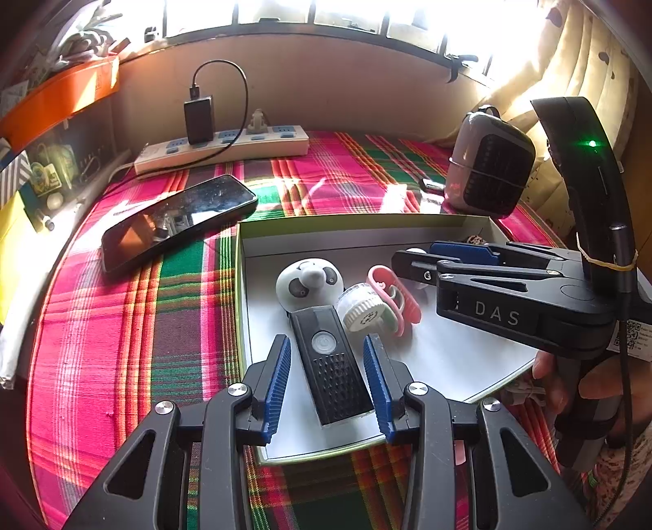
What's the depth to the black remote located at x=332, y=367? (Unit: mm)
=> The black remote located at x=332, y=367 sits 119 mm from the camera.
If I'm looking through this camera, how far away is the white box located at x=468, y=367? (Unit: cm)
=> In this image, the depth of the white box located at x=468, y=367 is roughly 14.8 cm.
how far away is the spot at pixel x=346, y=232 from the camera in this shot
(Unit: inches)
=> The camera sees the spot at pixel x=346, y=232 at a depth of 7.6 in.
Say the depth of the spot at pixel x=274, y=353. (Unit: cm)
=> The range from the camera to the spot at pixel x=274, y=353 is 10.2 cm.
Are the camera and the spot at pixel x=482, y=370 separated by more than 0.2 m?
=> no
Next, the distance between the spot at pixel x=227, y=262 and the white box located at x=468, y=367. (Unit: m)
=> In the real scene, the spot at pixel x=227, y=262 and the white box located at x=468, y=367 are separated by 0.195 m, point to point.
